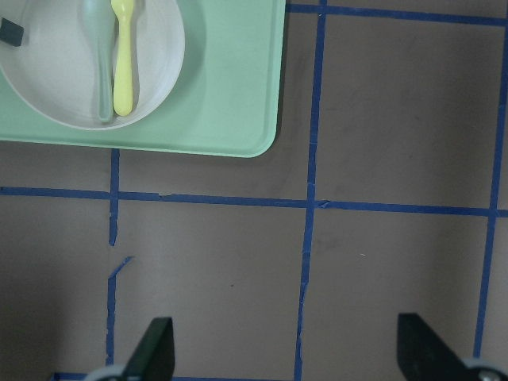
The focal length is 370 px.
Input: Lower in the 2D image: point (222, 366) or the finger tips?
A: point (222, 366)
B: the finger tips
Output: A
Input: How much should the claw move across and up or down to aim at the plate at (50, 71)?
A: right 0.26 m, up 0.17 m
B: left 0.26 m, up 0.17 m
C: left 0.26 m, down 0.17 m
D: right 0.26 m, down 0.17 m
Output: B
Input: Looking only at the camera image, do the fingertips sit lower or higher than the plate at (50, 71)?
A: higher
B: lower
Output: B
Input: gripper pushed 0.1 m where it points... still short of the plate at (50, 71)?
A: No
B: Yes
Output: B
